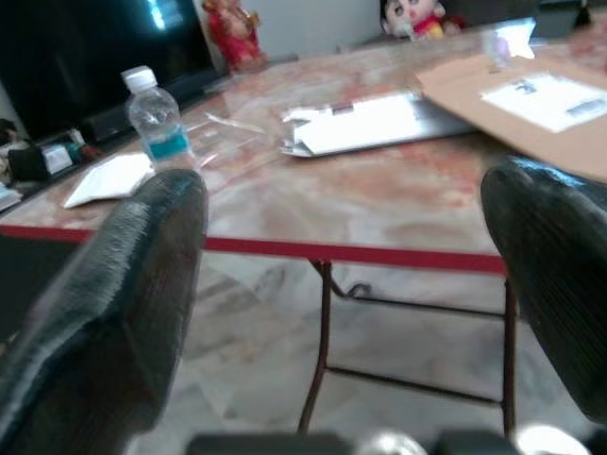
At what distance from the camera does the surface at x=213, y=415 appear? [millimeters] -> Approximately 1063 millimeters.
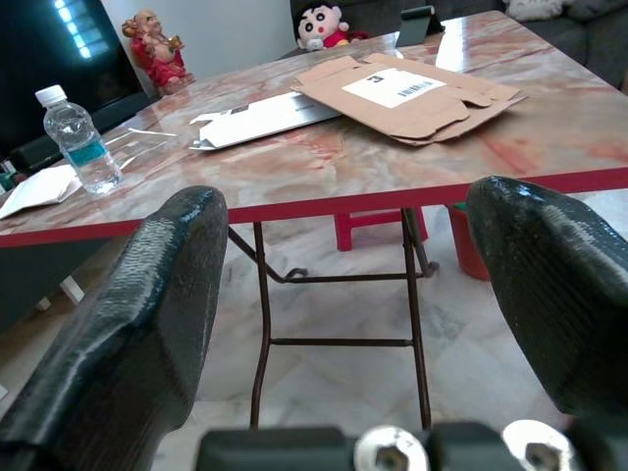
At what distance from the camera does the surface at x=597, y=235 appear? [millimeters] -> Approximately 62 millimeters.
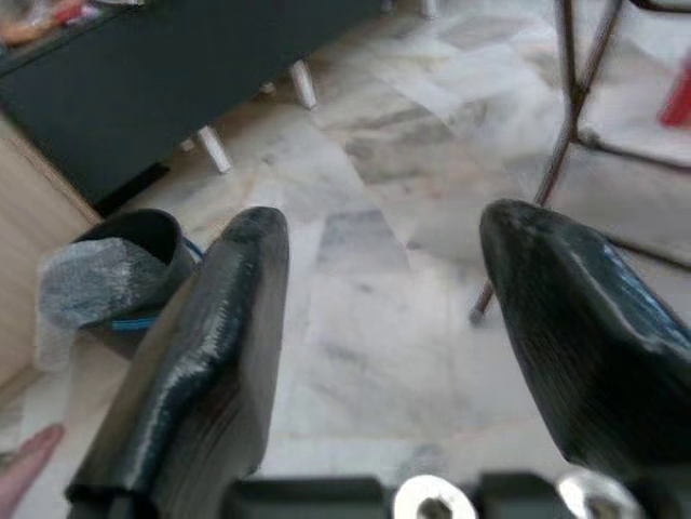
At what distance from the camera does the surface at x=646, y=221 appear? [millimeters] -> Approximately 924 millimeters.
